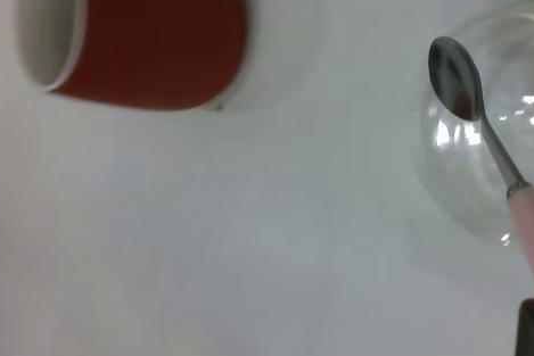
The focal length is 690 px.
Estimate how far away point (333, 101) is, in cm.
31.3
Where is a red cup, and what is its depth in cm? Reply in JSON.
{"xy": [131, 11], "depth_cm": 30.2}
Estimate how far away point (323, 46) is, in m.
0.315
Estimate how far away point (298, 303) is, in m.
0.338
